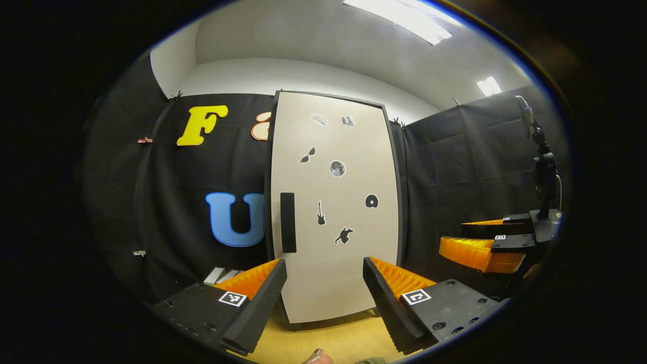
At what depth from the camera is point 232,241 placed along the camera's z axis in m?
0.672

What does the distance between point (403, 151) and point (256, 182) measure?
1.233m

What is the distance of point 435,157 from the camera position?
3.457 ft

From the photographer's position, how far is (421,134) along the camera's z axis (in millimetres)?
1189

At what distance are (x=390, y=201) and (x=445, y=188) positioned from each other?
0.899 metres

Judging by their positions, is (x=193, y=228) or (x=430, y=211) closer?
(x=193, y=228)

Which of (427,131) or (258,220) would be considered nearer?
(258,220)

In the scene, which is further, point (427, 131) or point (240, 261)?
point (427, 131)

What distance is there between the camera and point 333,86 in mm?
1329

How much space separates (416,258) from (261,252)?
1.157 metres

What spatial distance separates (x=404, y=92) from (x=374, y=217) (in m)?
2.715

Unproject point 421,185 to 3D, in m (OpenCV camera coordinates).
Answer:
(0.819, 0.013, 1.144)

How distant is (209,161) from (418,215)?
1499 mm

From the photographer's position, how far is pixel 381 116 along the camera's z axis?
0.504 m

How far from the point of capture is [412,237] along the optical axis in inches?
44.09

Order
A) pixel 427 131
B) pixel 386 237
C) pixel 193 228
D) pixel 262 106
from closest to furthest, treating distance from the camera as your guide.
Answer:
pixel 386 237 < pixel 193 228 < pixel 262 106 < pixel 427 131

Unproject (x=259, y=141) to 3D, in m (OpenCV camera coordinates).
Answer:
(-0.349, -0.272, 0.836)

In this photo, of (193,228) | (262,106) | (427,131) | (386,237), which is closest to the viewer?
(386,237)

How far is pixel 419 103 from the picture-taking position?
209.8 cm

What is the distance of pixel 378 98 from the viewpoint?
5.238ft

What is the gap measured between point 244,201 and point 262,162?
10.15 inches

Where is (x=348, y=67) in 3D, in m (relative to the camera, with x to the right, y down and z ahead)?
(0.385, -1.914, 1.764)

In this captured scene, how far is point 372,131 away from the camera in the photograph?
47.7cm
